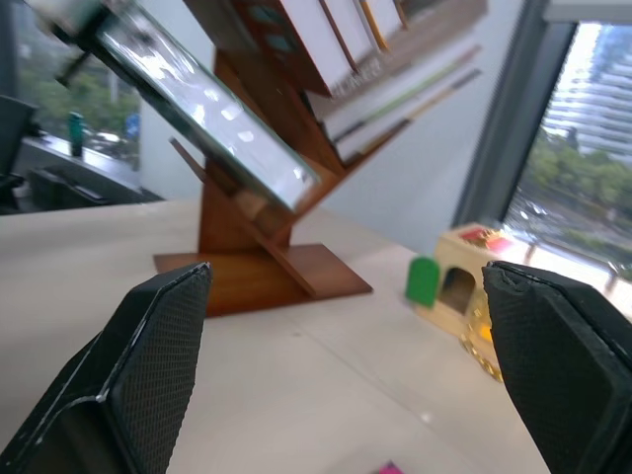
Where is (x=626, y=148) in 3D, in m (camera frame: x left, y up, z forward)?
(-0.611, 0.172, 0.744)

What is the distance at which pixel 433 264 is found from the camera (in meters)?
0.509

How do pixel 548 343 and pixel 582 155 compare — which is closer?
pixel 548 343

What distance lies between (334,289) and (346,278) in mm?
46

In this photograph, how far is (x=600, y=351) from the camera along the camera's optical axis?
62mm

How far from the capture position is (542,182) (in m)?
0.821

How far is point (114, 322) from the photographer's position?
69 millimetres

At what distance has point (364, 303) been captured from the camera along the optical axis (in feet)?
1.785

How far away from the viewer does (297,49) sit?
312 mm

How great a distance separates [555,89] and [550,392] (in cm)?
89.0

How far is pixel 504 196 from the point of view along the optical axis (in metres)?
0.841

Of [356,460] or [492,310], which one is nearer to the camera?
[492,310]

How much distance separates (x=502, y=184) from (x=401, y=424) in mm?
632

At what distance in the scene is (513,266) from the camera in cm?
9.2

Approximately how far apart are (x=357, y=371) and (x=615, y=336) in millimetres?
375

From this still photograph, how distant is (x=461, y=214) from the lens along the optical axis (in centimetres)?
81.8

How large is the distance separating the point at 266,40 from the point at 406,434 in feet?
1.226

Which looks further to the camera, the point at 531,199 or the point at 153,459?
the point at 531,199

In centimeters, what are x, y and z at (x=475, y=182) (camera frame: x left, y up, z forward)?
(-34.1, 11.4, 80.4)

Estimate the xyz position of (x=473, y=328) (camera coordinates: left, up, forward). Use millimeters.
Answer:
(-204, -115, 487)

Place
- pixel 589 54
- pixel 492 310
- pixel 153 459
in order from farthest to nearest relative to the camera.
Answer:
pixel 589 54 > pixel 492 310 > pixel 153 459

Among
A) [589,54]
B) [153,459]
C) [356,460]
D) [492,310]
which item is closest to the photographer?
[153,459]

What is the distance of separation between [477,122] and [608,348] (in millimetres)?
801
